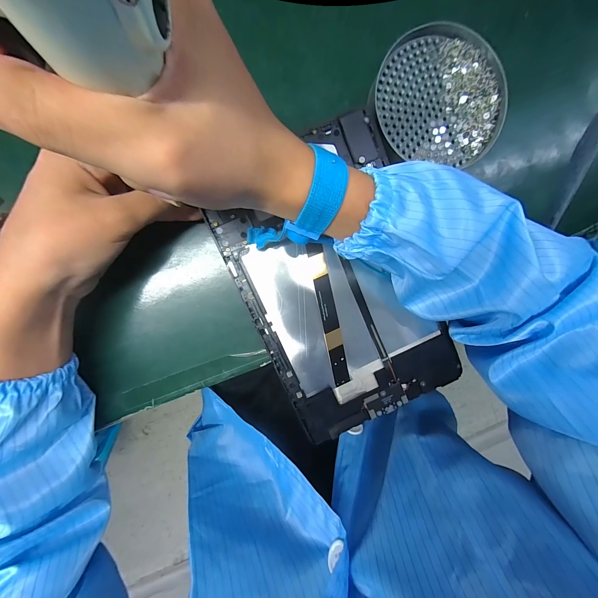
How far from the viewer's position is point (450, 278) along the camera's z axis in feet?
0.568

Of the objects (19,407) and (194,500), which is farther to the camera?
(194,500)

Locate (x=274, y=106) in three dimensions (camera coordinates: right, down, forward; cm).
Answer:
(-2.0, -16.1, 21.6)

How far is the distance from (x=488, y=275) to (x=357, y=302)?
0.091 metres

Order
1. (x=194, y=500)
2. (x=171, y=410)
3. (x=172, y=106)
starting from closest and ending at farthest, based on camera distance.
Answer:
1. (x=172, y=106)
2. (x=194, y=500)
3. (x=171, y=410)

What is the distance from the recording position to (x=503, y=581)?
14.3 cm

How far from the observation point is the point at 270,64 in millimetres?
213

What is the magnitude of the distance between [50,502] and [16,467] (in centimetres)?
3.4

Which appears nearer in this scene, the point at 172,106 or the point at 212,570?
the point at 172,106

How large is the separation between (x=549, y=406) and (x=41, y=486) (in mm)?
344

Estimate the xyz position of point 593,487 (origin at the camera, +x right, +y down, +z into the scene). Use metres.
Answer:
(0.158, 0.101, 0.139)

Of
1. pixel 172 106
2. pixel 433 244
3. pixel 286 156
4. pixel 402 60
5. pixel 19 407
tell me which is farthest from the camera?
pixel 402 60

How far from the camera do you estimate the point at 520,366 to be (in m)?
0.181

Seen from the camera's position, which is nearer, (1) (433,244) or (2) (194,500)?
(1) (433,244)

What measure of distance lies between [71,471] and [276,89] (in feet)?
1.131

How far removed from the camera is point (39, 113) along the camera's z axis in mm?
70

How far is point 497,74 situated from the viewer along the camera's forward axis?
218 mm

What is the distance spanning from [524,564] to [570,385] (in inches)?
4.07

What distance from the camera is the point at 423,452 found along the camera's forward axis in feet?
0.712

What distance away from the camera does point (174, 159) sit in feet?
0.275

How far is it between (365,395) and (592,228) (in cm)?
28.2

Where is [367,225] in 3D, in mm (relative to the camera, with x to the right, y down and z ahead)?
(39, -42, 147)

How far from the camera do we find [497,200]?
14.5 centimetres
